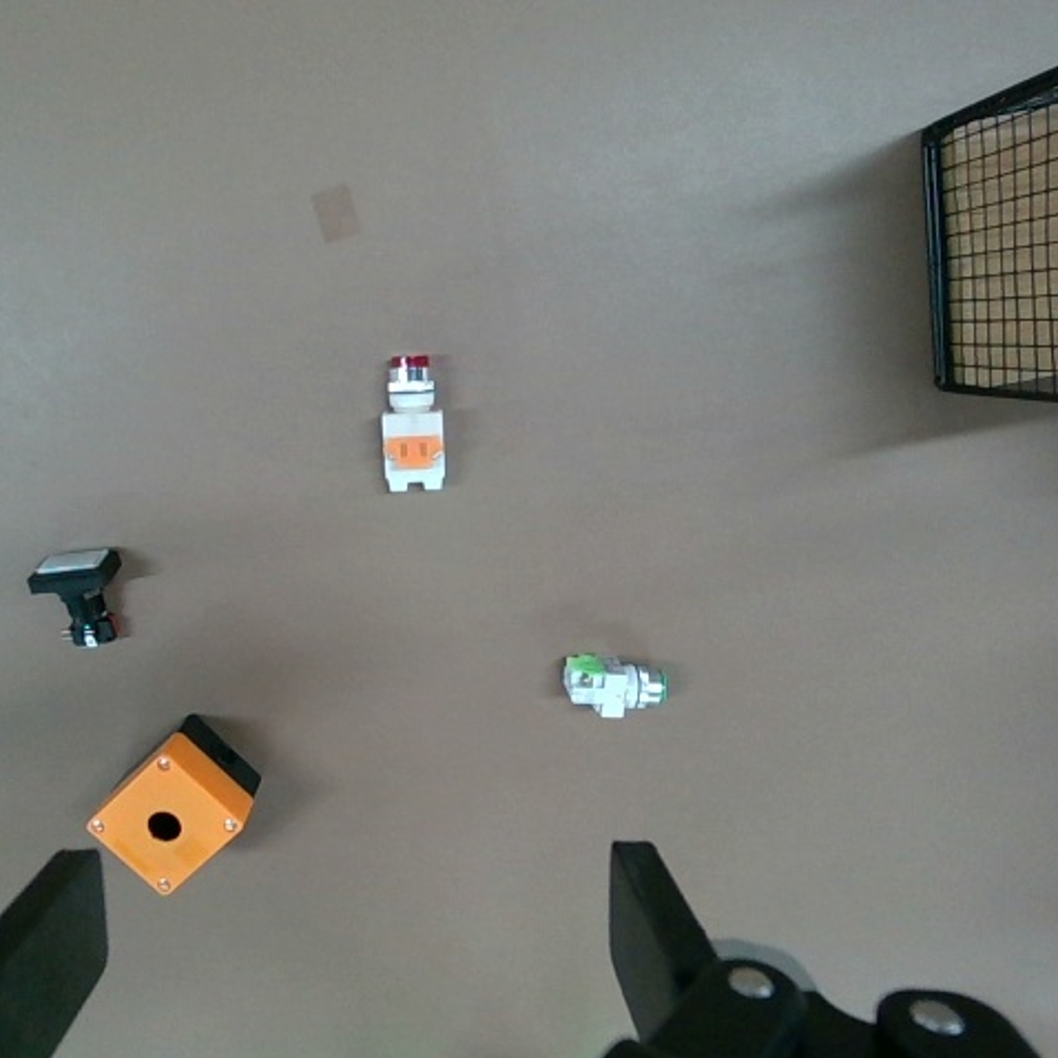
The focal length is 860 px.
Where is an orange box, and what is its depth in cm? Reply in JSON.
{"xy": [171, 817], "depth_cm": 56.2}
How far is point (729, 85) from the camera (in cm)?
49.7
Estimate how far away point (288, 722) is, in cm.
59.8
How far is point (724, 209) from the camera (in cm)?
51.3
